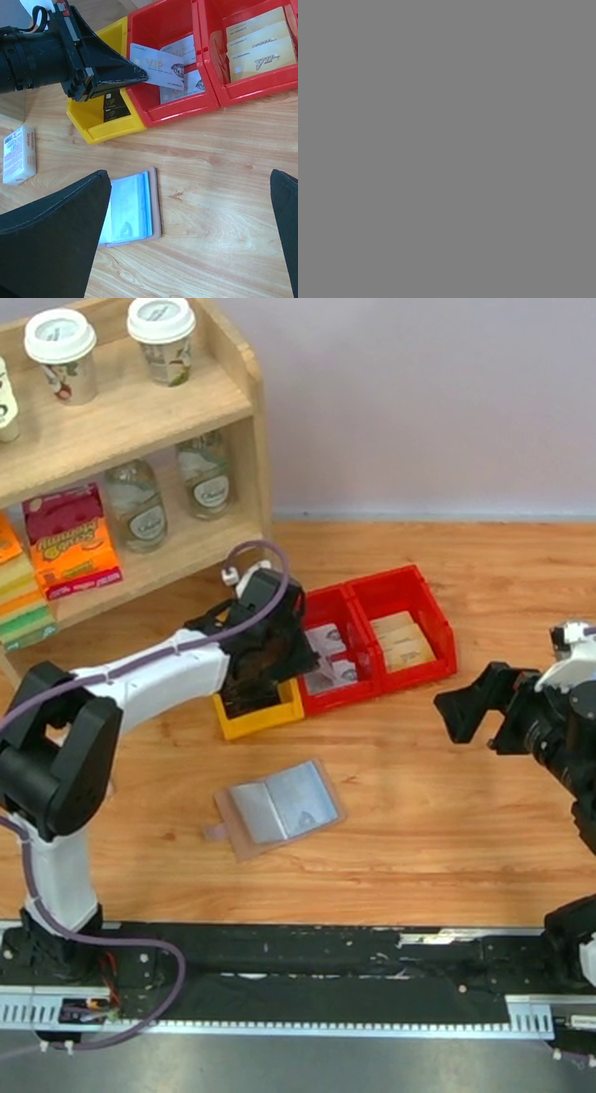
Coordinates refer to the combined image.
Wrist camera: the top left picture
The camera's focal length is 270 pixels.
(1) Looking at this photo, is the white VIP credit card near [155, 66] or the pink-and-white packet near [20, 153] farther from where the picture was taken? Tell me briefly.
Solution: Farther: the pink-and-white packet
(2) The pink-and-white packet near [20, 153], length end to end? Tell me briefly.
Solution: Approximately 11.8 cm.
